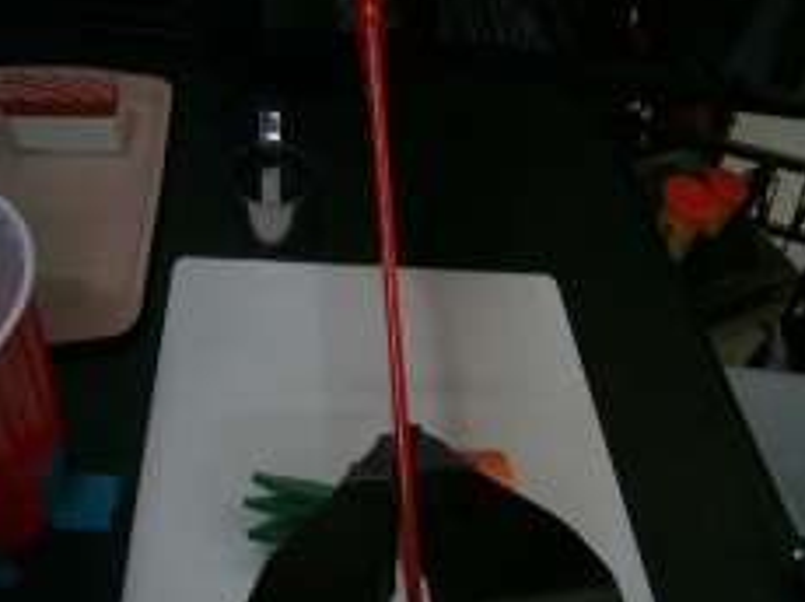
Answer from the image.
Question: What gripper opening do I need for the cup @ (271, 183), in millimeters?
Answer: 48 mm

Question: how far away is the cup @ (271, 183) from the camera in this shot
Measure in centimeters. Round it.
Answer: 42 cm

